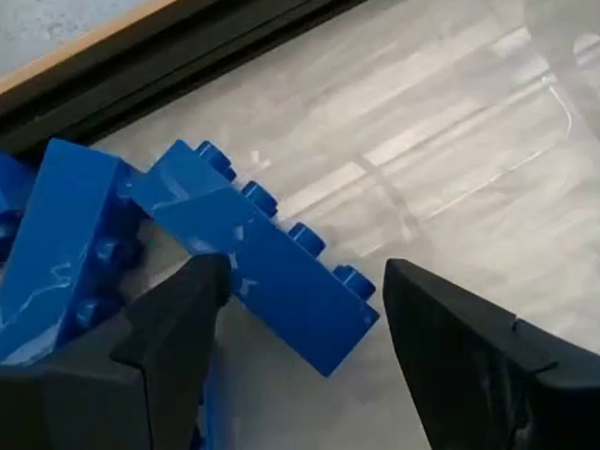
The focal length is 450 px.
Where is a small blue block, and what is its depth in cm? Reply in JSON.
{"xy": [78, 247], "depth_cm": 10.4}
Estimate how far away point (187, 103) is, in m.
0.14
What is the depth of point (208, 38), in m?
0.13
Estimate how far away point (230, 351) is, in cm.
13.1
